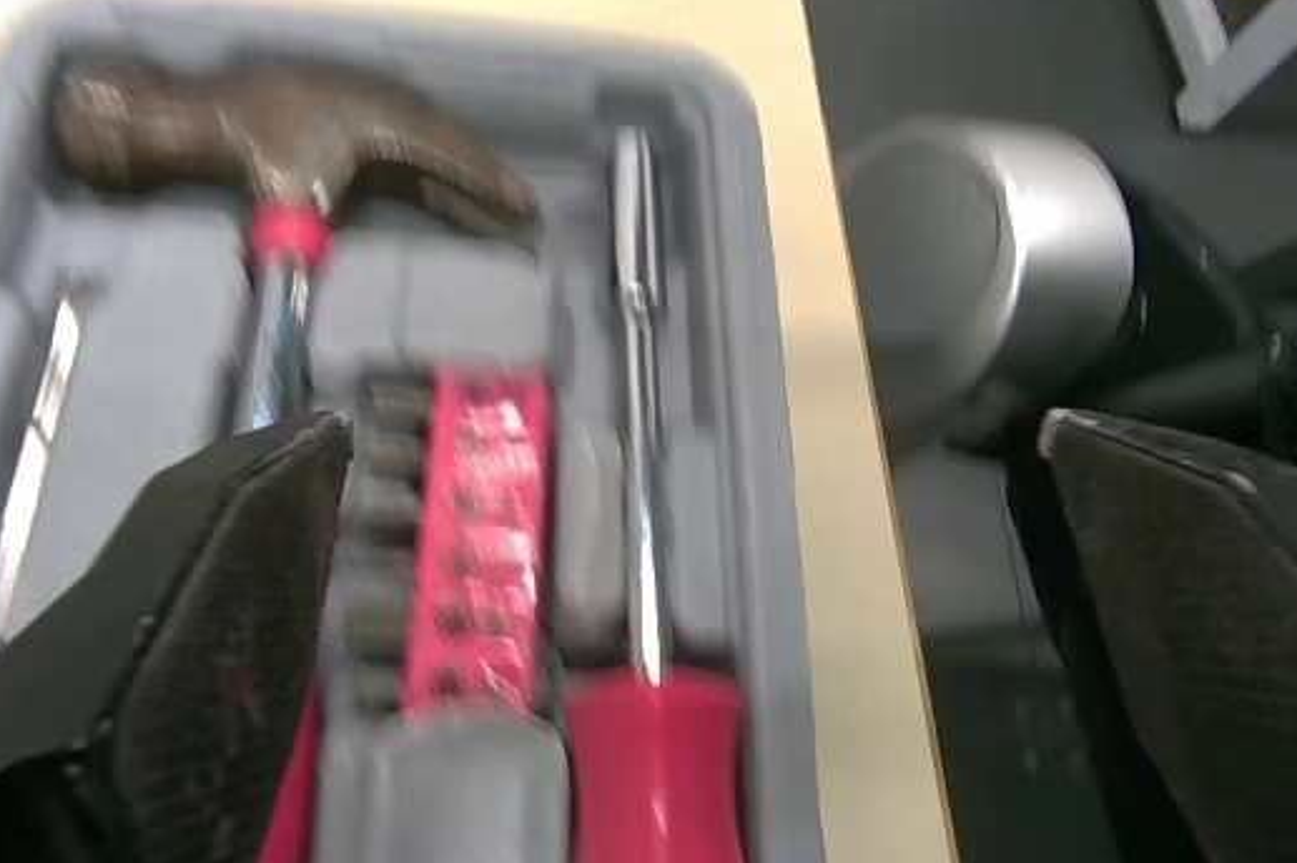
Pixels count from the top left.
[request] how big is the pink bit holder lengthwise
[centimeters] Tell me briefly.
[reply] The physical length of the pink bit holder comes to roughly 4.4 centimetres.
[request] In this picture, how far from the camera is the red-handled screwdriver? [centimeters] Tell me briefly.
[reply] Looking through the camera, the red-handled screwdriver is about 11.1 centimetres away.
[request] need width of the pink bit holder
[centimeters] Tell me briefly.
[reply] The width across the pink bit holder works out to 1.7 centimetres.
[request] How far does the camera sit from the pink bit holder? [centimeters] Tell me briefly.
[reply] The camera is separated from the pink bit holder by 12.9 centimetres.
